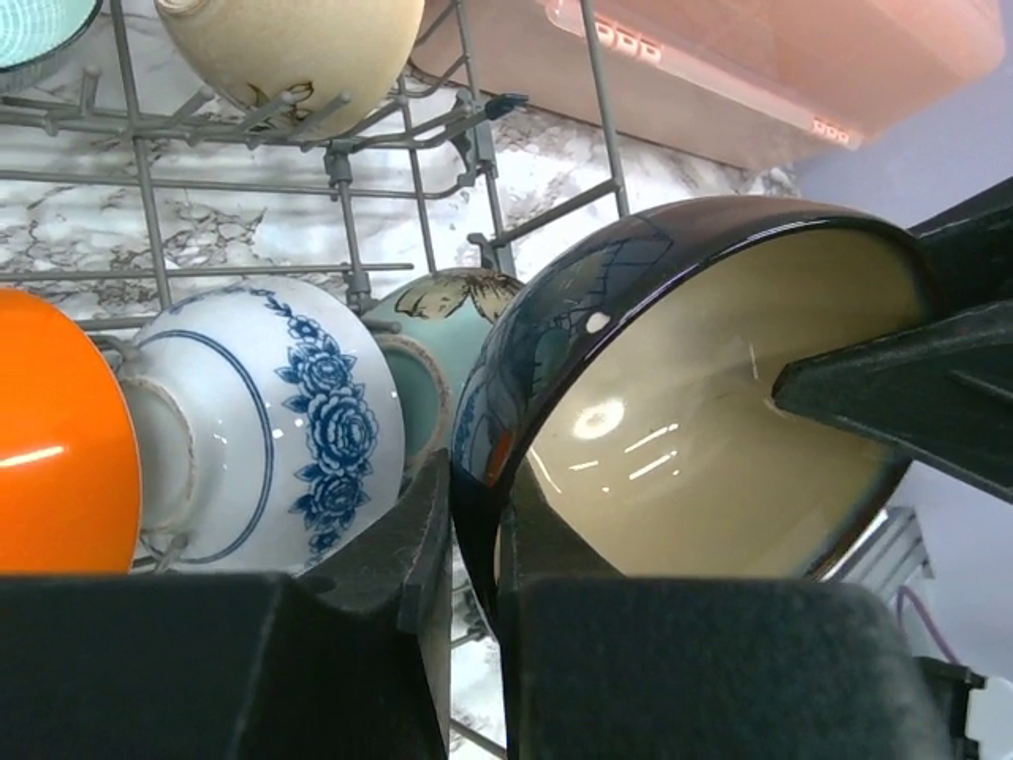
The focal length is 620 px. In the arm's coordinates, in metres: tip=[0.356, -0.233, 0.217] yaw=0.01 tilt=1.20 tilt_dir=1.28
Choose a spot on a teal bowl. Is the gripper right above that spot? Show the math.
Teal bowl: at (445, 312)
Spot straight below the gripper: (361, 483)
Error right in the picture ≈ 0.034 m
Error up in the picture ≈ 0.068 m
Picture right, in the arm's axes = (cos(yaw), sin(yaw)) = (cos(0.01), sin(0.01)) = (1.000, 0.010)
Picture up, in the arm's axes = (-sin(yaw), cos(yaw)) = (-0.010, 1.000)
Move = error right × picture right + error up × picture up = 0.034 × (1.000, 0.010) + 0.068 × (-0.010, 1.000) = (0.033, 0.068) m
Target = tip + move = (0.356, -0.233) + (0.033, 0.068) = (0.389, -0.165) m
Distance to move = √(0.033² + 0.068²) = 0.076 m
Lined up (within 0.02 m)? 0.076 ≥ 0.02, so no
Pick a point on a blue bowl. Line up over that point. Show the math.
Blue bowl: at (595, 296)
Spot straight below the gripper: (361, 483)
Error right in the picture ≈ -0.011 m (measured parallel to the ground, though from here the point appears right of the landing spot)
Error up in the picture ≈ 0.025 m
Picture right, in the arm's axes = (cos(yaw), sin(yaw)) = (cos(0.01), sin(0.01)) = (1.000, 0.010)
Picture up, in the arm's axes = (-sin(yaw), cos(yaw)) = (-0.010, 1.000)
Move = error right × picture right + error up × picture up = -0.011 × (1.000, 0.010) + 0.025 × (-0.010, 1.000) = (-0.011, 0.025) m
Target = tip + move = (0.356, -0.233) + (-0.011, 0.025) = (0.345, -0.208) m
Distance to move = √((-0.011)² + 0.025²) = 0.027 m
Lined up to begin with (within 0.02 m)? 0.027 ≥ 0.02, so no
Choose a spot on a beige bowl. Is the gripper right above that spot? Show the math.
Beige bowl: at (322, 51)
Spot straight below the gripper: (361, 483)
Error right in the picture ≈ -0.021 m
Error up in the picture ≈ 0.161 m
Picture right, in the arm's axes = (cos(yaw), sin(yaw)) = (cos(0.01), sin(0.01)) = (1.000, 0.010)
Picture up, in the arm's axes = (-sin(yaw), cos(yaw)) = (-0.010, 1.000)
Move = error right × picture right + error up × picture up = -0.021 × (1.000, 0.010) + 0.161 × (-0.010, 1.000) = (-0.023, 0.161) m
Target = tip + move = (0.356, -0.233) + (-0.023, 0.161) = (0.333, -0.072) m
Distance to move = √((-0.023)² + 0.161²) = 0.163 m
Lined up (within 0.02 m)? 0.163 ≥ 0.02, so no
